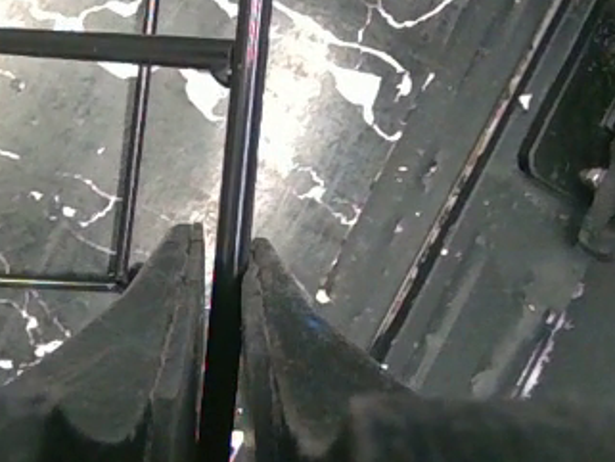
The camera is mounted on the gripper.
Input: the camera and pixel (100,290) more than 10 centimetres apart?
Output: yes
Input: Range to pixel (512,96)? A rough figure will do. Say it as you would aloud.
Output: thirty-five centimetres
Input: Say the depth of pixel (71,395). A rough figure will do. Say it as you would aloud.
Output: seven centimetres
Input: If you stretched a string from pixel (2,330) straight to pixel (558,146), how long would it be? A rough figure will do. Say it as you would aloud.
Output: twenty-four centimetres
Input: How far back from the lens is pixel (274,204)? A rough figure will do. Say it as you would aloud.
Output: thirty-three centimetres
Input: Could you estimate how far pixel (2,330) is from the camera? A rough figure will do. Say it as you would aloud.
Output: thirty-one centimetres
